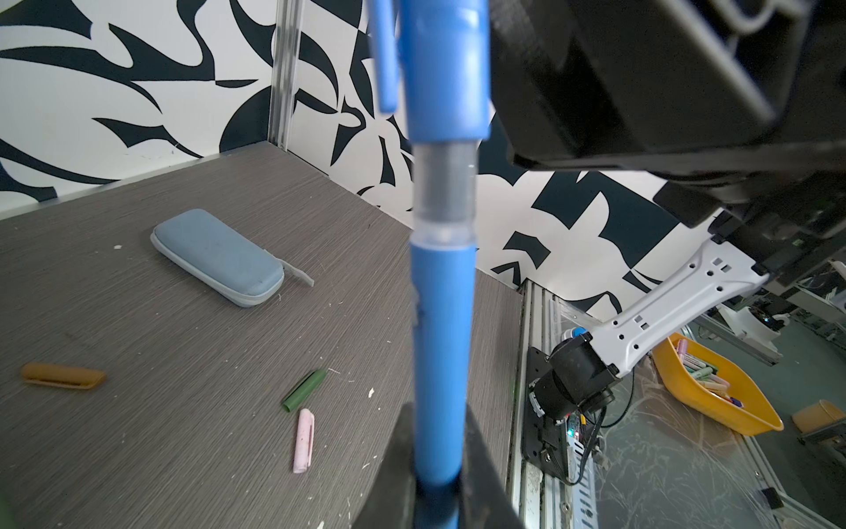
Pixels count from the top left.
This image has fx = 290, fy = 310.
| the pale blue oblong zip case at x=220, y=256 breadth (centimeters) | 8 |
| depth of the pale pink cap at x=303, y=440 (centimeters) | 32 |
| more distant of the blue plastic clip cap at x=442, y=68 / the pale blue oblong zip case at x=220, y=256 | pale blue oblong zip case |
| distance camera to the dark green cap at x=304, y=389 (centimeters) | 36 |
